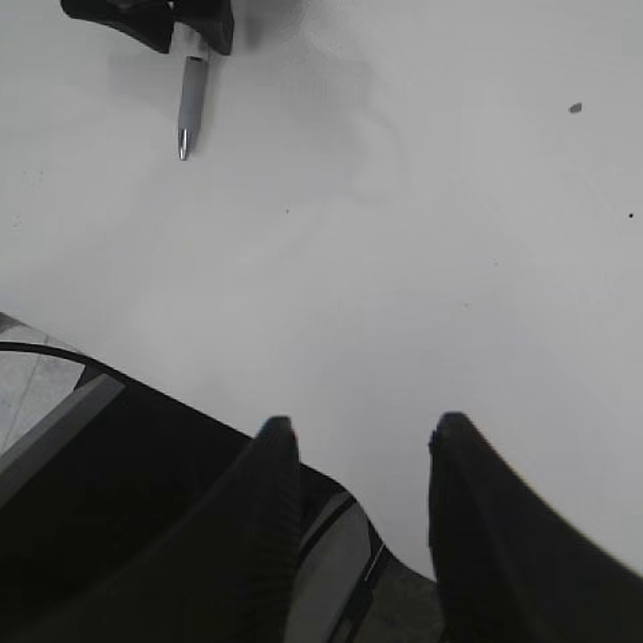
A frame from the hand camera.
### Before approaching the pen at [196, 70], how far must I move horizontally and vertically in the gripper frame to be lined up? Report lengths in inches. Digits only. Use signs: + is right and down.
[-3.4, -1.4]

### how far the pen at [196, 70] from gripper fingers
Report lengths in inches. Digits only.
11.9

